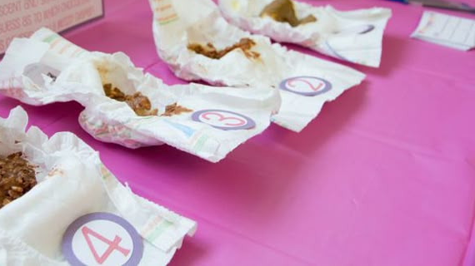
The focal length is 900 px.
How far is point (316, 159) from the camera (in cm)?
76.6
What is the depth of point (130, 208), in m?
0.665
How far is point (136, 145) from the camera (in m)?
0.755
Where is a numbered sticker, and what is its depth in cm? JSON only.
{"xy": [223, 119], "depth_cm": 74.7}
